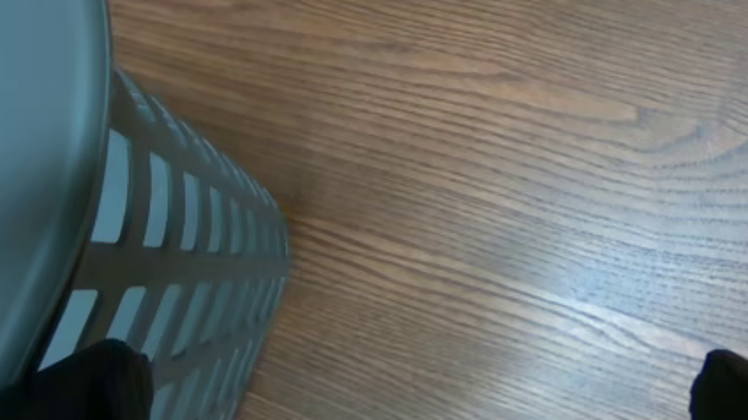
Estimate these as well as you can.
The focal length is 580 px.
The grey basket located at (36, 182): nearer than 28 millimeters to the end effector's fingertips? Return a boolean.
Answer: False
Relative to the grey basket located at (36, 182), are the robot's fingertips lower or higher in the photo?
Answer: Lower
